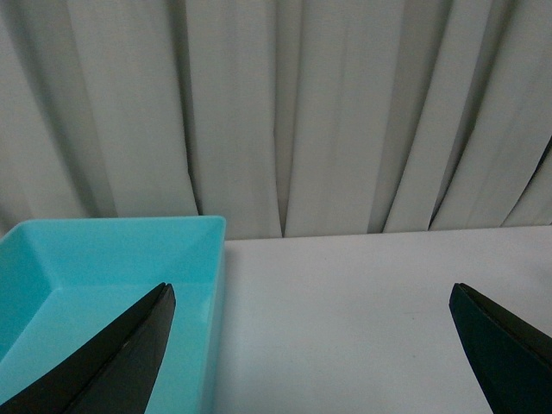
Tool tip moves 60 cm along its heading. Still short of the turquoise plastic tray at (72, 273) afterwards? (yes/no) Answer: no
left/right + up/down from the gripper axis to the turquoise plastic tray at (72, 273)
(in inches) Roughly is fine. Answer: Shift 11 in to the left and 9 in down.
